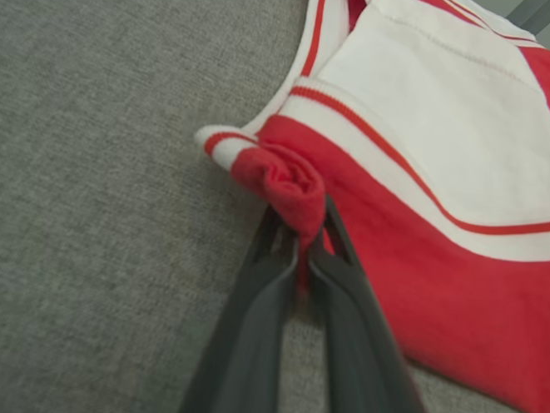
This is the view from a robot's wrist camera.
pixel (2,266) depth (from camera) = 9 centimeters
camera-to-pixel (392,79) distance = 15 centimeters
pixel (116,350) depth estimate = 9 centimeters
